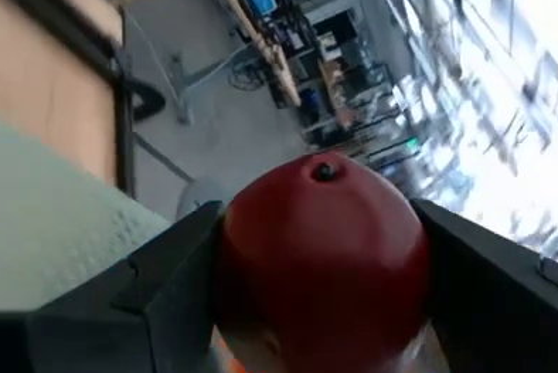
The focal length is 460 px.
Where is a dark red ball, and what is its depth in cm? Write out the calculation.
Pixel: (325, 254)
Edge pixels: (213, 271), (429, 271)
Size in the image = 429 - 213 = 216 px
Physical size: about 4.1 cm
Depth = focal length * physical size / size in the image = 460 * 4.1 / 216 = 8.7 cm
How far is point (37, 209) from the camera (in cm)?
24.1
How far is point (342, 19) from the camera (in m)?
5.095
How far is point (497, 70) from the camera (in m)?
4.205
